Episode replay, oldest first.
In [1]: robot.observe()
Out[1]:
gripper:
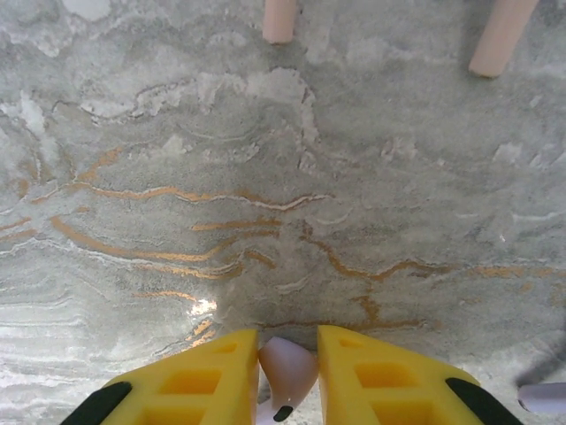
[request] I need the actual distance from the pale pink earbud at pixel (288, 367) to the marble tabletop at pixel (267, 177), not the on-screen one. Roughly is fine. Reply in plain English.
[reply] Just about 5 centimeters.
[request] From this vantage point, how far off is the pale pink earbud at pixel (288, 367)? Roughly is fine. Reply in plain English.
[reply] Looks like 9 centimeters.
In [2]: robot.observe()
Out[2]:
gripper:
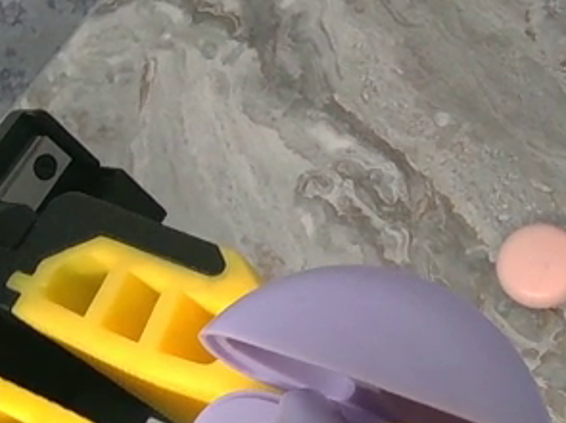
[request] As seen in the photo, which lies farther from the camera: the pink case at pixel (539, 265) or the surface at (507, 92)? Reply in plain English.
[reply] The surface at (507, 92) is the farther one.
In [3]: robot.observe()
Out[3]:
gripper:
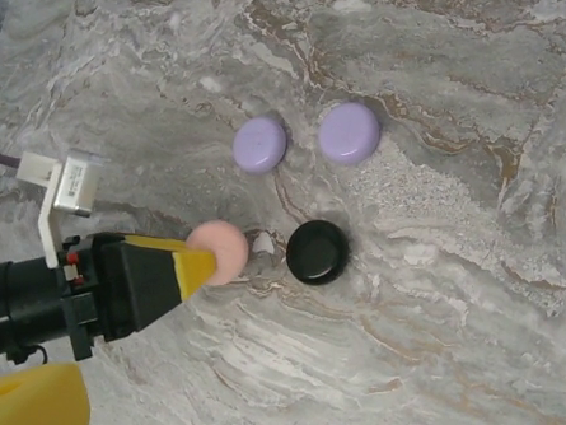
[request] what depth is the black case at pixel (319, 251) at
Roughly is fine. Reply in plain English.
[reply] It's roughly 36 centimeters from the lens.
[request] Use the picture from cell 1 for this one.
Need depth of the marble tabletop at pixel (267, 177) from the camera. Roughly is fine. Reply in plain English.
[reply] It's 8 centimeters away.
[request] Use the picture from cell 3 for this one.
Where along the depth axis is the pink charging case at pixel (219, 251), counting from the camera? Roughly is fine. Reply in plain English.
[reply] Close to 38 centimeters.
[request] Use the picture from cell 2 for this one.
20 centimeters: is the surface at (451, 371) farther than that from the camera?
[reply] no
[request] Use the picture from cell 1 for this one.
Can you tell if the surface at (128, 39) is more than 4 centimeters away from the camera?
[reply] yes
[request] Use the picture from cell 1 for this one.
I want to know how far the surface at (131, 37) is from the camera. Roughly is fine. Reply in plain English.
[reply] Somewhere near 7 centimeters.
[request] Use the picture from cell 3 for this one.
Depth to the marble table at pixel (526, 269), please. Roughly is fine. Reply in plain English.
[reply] 30 centimeters from the camera.
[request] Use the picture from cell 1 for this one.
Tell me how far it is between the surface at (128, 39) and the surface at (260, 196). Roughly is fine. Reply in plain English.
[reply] Just about 4 centimeters.
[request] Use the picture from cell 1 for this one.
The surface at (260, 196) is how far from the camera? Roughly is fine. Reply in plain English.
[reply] That's 8 centimeters.
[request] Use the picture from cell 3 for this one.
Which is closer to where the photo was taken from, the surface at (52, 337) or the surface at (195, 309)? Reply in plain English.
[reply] The surface at (52, 337) is nearer.
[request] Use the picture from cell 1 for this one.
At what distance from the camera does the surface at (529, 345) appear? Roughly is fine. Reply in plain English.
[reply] Somewhere near 9 centimeters.
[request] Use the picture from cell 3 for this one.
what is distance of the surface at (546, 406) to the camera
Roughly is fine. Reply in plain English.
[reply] The camera is 28 centimeters from the surface at (546, 406).
